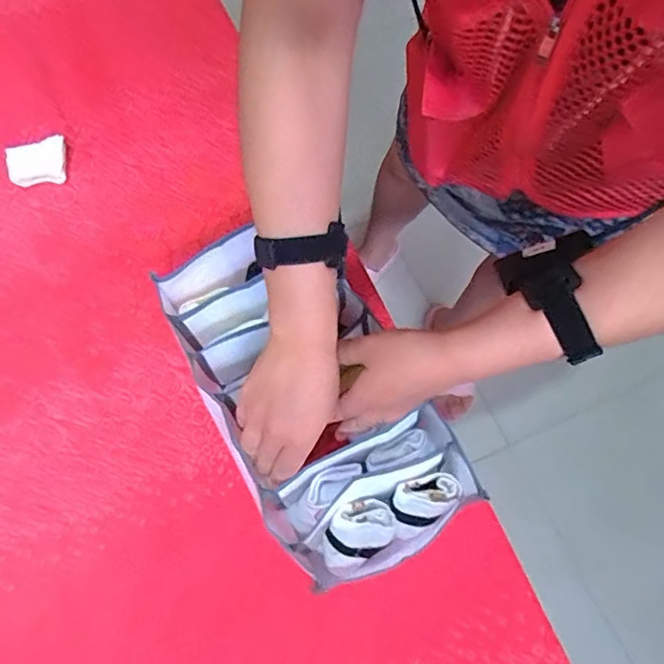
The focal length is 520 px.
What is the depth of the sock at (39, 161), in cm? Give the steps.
Endpoints: (4, 160), (66, 160)
Real size ≈ 8.7 cm
Apparent size = 66 - 4 = 62 px
Depth = focal length × real size / apparent size = 520 × 8.7 / 62 = 73.0 cm
